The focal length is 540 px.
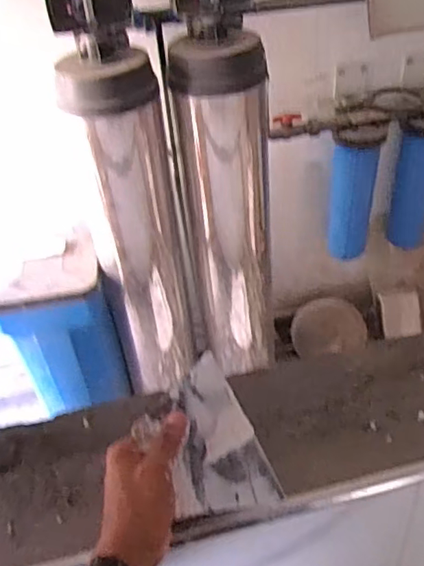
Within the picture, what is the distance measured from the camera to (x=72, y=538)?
510mm

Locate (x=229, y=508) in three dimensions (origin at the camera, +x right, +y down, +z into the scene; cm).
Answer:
(1.5, 19.5, 48.3)

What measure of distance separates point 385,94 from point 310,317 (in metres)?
1.045

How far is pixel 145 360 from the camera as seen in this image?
210.6 cm

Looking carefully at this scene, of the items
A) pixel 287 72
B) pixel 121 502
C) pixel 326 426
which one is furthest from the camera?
pixel 287 72

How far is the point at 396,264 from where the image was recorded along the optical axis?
8.225 ft

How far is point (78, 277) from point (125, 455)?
149.8cm

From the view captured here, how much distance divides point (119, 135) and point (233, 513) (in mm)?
1220

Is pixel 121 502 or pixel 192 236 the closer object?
pixel 121 502

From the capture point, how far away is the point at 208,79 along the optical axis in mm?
1457

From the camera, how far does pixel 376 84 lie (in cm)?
202.1

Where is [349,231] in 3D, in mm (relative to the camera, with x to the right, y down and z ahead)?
(586, -220, 2305)

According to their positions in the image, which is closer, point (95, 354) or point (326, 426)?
point (326, 426)

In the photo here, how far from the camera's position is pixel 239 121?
155.8 centimetres

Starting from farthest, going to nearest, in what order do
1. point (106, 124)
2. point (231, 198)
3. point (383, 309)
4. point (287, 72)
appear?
point (383, 309) → point (287, 72) → point (231, 198) → point (106, 124)

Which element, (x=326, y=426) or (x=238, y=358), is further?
(x=238, y=358)

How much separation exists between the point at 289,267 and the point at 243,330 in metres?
0.514

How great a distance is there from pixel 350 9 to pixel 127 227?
1087 millimetres

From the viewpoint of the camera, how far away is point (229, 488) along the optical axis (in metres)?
0.489

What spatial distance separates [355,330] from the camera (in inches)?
102.98

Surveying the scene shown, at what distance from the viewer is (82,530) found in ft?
1.698

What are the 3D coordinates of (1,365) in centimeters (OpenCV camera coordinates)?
(-94.8, 36.9, 248.0)

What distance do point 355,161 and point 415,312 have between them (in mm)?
899
